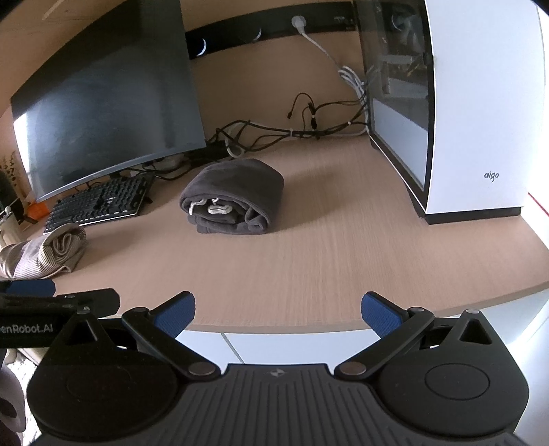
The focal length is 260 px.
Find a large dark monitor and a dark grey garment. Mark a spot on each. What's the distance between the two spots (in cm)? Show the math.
Large dark monitor: pixel (111, 103), depth ≈ 45.7 cm
Dark grey garment: pixel (248, 186), depth ≈ 38.3 cm
Difference across the image ≈ 41.9 cm
Depth difference = 45.7 - 38.3 = 7.4 cm
Total distance = √(difference across the image² + depth difference²) = √(41.9² + 7.4²) = 42.5 cm
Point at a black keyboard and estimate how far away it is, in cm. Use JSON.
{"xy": [117, 199], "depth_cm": 52.6}
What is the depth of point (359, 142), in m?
0.611
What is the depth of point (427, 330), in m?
0.078
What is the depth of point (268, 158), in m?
0.616
